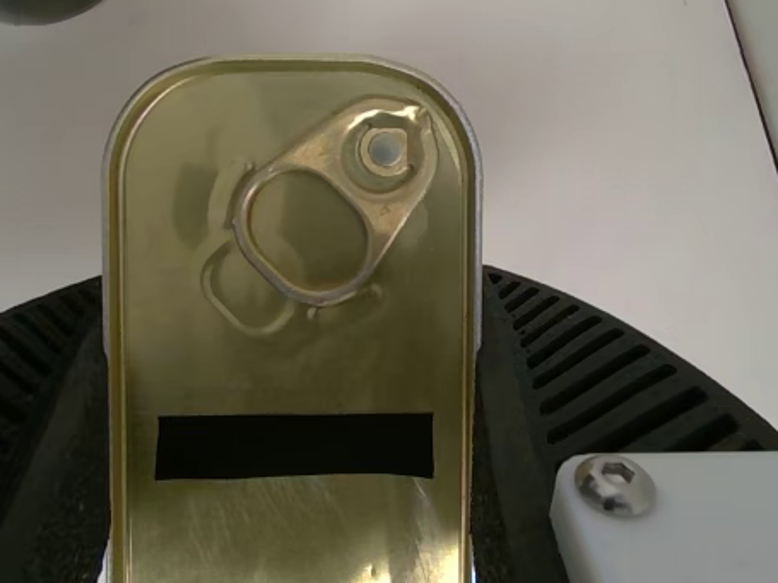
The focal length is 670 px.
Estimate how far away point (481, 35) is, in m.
0.184
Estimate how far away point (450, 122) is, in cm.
9.5
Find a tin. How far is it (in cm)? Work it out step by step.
Position in the image: (300, 365)
Opposite edges: (108, 355), (476, 355)
Span in pixels = 476 - 108 = 368 px
Real span: about 5.2 cm
Distance from the camera = focal length * real span / span in pixels = 670 * 5.2 / 368 = 9.5 cm
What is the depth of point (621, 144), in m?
0.184
